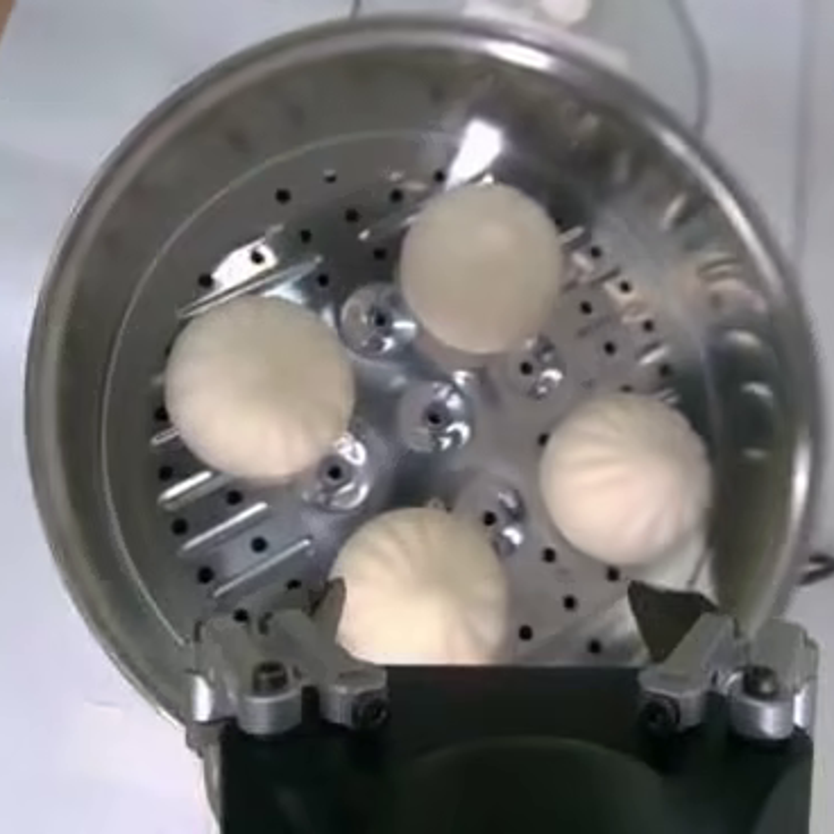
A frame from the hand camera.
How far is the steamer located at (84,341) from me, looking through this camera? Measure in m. 0.274 metres
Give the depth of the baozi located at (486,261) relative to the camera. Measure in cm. 31.3 centimetres
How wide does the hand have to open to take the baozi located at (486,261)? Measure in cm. 7.3 centimetres
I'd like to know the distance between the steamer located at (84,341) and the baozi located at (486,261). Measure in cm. 16.0 centimetres
